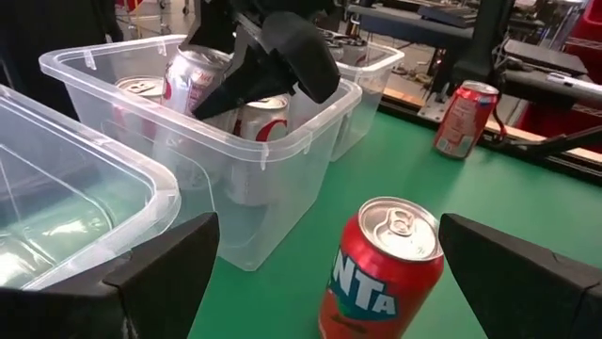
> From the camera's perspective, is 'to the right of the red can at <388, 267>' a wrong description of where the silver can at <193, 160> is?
yes
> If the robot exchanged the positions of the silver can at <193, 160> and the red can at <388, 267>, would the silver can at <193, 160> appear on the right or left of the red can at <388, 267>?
right
